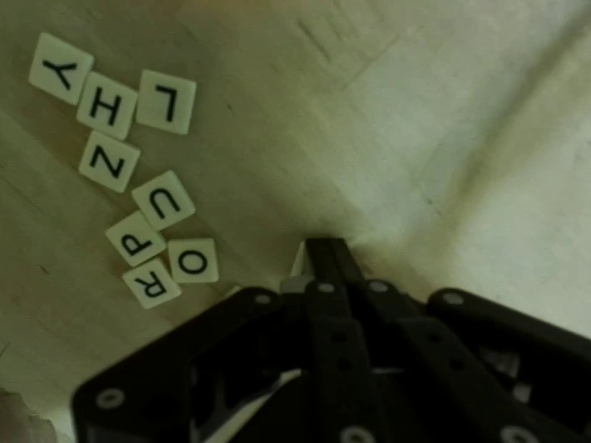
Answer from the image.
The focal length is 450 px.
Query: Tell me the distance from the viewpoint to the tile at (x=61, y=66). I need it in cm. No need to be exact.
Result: 16
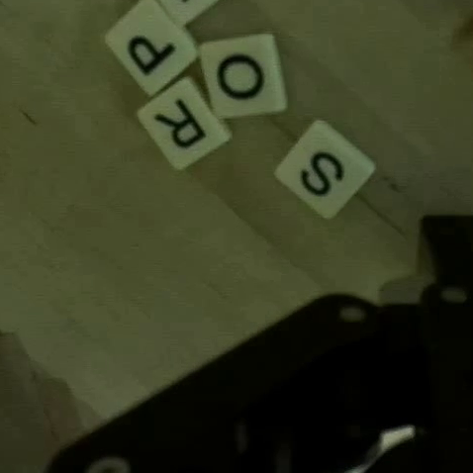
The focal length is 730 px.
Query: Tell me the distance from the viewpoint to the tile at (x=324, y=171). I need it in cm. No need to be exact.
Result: 18
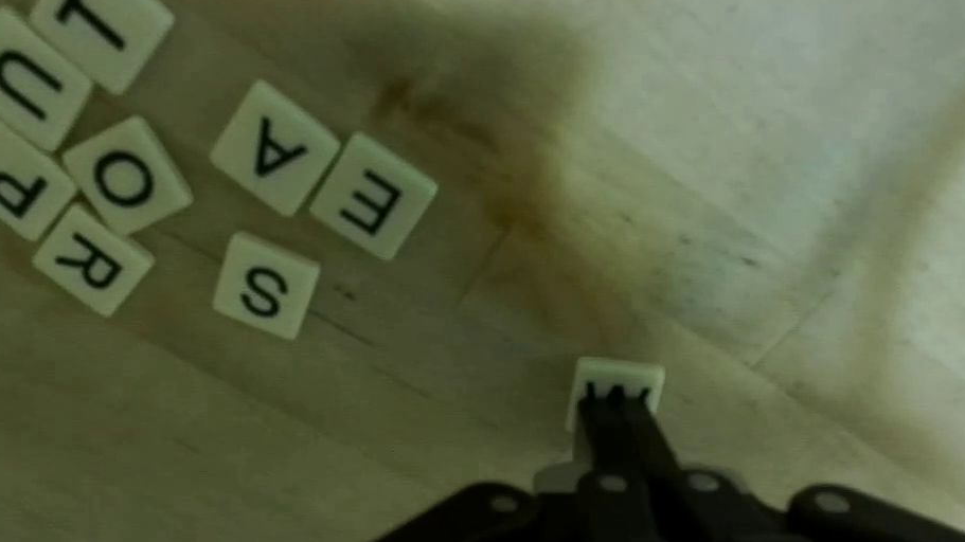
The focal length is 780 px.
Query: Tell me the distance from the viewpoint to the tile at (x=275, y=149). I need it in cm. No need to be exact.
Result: 15
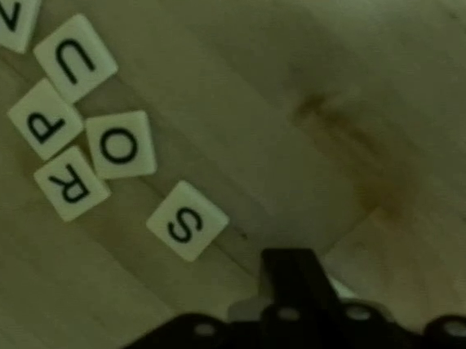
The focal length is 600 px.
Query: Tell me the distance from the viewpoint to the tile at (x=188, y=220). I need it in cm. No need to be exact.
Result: 18
